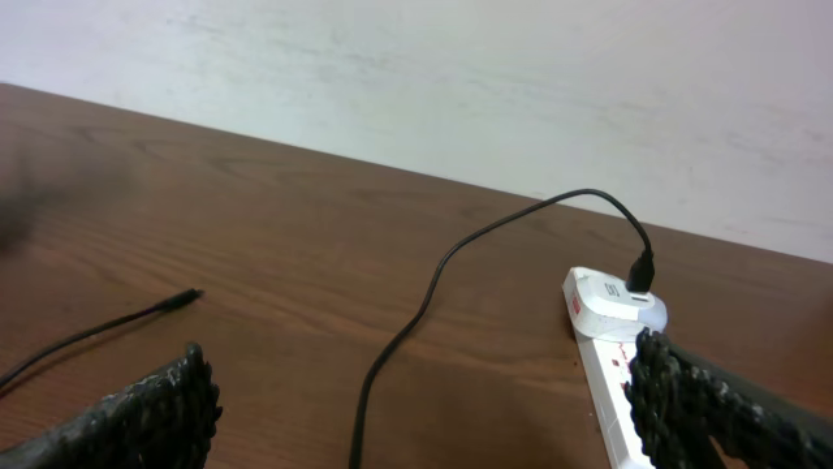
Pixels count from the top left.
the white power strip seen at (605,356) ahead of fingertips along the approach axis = 182 mm
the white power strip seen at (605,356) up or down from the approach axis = Down
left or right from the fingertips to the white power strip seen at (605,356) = Right
